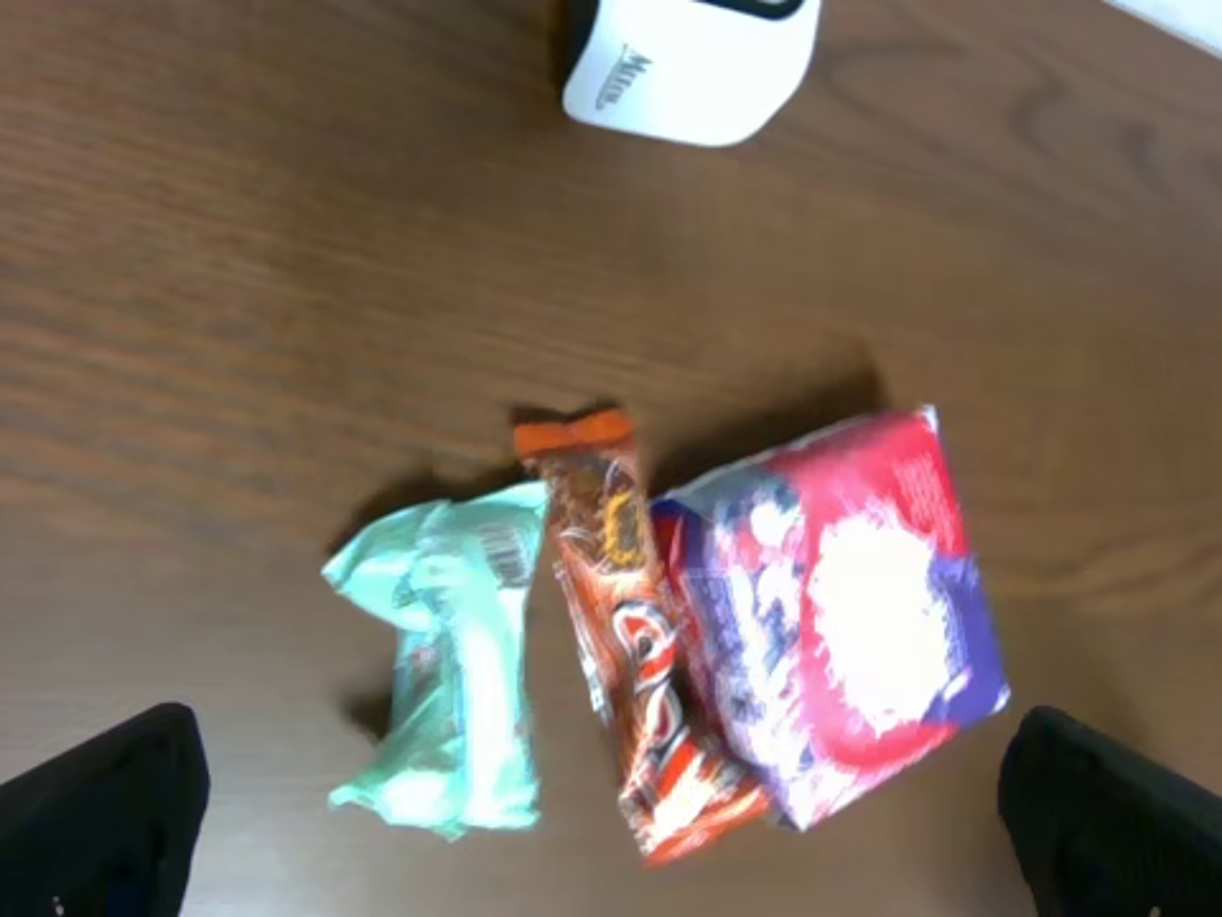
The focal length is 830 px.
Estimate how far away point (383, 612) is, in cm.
27.4
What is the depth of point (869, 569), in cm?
30.9
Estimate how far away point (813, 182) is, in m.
0.383
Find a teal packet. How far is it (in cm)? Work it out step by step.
Location: (434, 569)
Edges: (426, 825), (436, 502)
Size in pixels = sqrt((436 - 426)^2 + (825 - 502)^2) = 323 px
Real size: about 10.5 cm
Distance = focal length * real size / size in pixels = 830 * 10.5 / 323 = 27.0 cm
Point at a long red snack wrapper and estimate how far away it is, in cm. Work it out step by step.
Location: (688, 793)
Edges: (555, 423), (707, 842)
Size in pixels = sqrt((707 - 555)^2 + (842 - 423)^2) = 446 px
Real size: about 16.4 cm
Distance = focal length * real size / size in pixels = 830 * 16.4 / 446 = 30.5 cm
